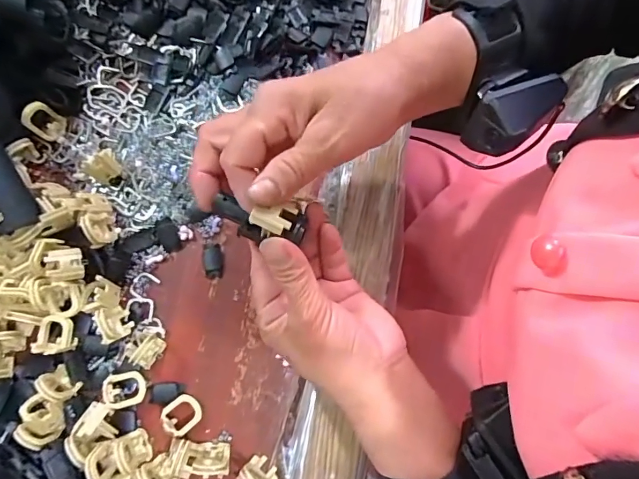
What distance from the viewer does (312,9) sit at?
1.118 ft

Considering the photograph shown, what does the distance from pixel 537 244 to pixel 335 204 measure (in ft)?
0.543

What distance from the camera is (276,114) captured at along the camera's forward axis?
0.675 ft

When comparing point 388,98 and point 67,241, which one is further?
point 67,241

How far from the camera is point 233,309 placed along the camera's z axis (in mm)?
301

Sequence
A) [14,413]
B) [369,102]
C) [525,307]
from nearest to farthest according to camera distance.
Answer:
[525,307] < [369,102] < [14,413]

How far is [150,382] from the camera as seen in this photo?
28.6 cm

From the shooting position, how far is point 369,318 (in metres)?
0.250

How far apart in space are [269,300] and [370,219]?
0.342 ft

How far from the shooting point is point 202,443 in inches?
10.95

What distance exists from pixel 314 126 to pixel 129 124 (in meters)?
0.189

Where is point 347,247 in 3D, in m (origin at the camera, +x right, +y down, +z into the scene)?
(0.020, 0.006, 0.302)

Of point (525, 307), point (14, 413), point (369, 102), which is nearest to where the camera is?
point (525, 307)

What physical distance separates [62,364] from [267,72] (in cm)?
25.7

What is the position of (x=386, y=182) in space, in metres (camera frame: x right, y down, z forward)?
(0.050, -0.042, 0.309)

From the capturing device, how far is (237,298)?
0.302 meters

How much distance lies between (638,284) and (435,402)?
0.400 ft

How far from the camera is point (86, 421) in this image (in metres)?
0.261

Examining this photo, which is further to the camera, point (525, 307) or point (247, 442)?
point (247, 442)

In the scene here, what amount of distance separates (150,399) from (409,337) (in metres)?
0.209

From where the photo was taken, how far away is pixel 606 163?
0.558 feet

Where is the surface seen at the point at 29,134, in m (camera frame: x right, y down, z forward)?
(-0.213, -0.077, 0.307)

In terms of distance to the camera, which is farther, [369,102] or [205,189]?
[205,189]
